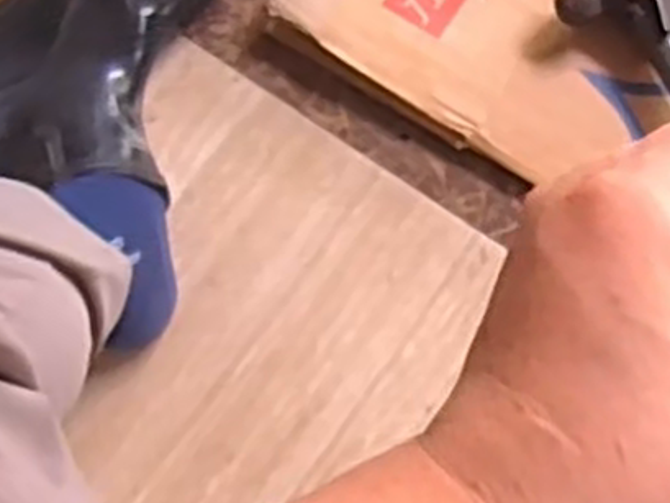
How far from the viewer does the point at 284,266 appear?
0.781 m

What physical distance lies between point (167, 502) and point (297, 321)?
135mm

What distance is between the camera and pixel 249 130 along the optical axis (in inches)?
32.18

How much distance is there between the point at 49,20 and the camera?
30.76 inches

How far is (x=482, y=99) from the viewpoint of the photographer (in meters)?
0.772

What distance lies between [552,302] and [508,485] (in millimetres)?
41

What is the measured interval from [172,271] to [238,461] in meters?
0.129

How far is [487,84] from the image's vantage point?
77.8 centimetres

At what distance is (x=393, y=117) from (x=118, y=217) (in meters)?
0.193

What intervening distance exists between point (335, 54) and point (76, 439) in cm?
30.2

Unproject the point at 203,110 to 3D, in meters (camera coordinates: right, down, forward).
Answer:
(-0.092, -0.101, 0.826)

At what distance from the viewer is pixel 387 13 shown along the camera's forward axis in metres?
0.796

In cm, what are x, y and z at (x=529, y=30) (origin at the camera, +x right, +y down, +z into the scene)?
(13.6, -15.5, 78.6)

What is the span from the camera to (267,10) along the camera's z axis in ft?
2.669

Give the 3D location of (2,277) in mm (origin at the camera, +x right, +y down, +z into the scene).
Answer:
(-126, 9, 462)

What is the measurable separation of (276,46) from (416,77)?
0.359ft

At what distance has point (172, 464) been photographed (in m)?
0.765

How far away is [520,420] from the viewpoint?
0.257 metres
